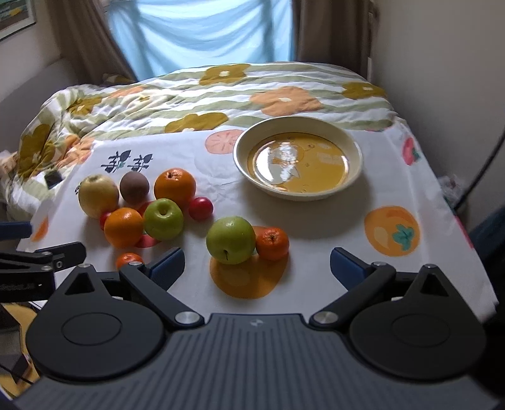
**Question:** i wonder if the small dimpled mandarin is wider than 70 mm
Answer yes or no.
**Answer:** No

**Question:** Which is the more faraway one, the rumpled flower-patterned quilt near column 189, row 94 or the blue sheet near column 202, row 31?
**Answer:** The blue sheet.

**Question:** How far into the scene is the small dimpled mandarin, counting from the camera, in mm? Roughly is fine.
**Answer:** Close to 251 mm.

